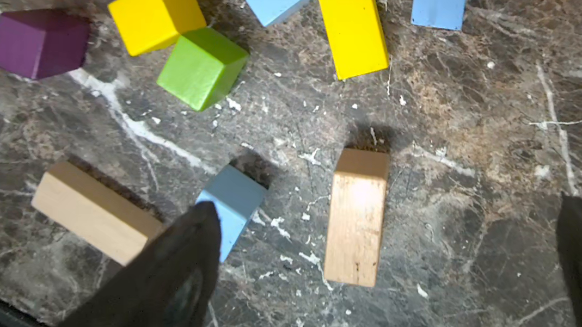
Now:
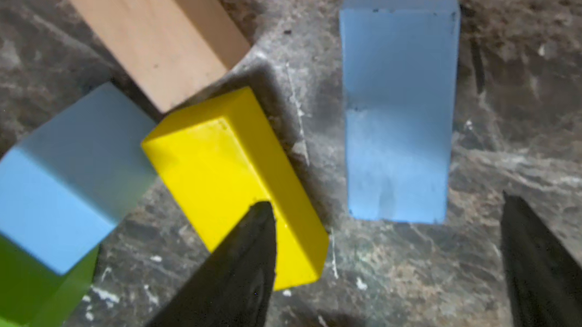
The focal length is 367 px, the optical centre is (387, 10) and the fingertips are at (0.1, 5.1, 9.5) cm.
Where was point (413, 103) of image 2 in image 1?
out of view
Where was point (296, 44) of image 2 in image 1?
out of view
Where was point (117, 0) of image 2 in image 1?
out of view
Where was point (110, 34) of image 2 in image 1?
out of view
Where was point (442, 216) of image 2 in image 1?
[457, 45]
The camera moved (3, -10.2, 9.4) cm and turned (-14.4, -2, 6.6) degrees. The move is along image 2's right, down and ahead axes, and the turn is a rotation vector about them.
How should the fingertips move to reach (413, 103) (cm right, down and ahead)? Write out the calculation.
Match in image 1: out of view, so can't triangulate
Depth by eye ≈ 9.2 cm
Right of the camera = (x − centre x) × depth ÷ focal length = (413 − 387) × 9.2 ÷ 367 = 0.7 cm
Down from the camera = (y − centre y) × depth ÷ focal length = (103 − 10) × 9.2 ÷ 367 = 2.3 cm
Offset = (right, down, depth) − fingertips = (0.7, 2.3, 9.2) − (0.1, 5.1, 9.5) = (0.6, -2.8, -0.3) cm
Would the fingertips close on that exact spot? no
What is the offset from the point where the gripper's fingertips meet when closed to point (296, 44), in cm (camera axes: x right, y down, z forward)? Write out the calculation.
Match in image 1: out of view, so can't triangulate
Depth by eye ≈ 10.6 cm
Right of the camera = (x − centre x) × depth ÷ focal length = (296 − 387) × 10.6 ÷ 367 = -2.6 cm
Down from the camera = (y − centre y) × depth ÷ focal length = (44 − 10) × 10.6 ÷ 367 = 1.0 cm
Offset = (right, down, depth) − fingertips = (-2.6, 1.0, 10.6) − (0.1, 5.1, 9.5) = (-2.7, -4.1, 1.1) cm
Would the fingertips close on that exact spot? no
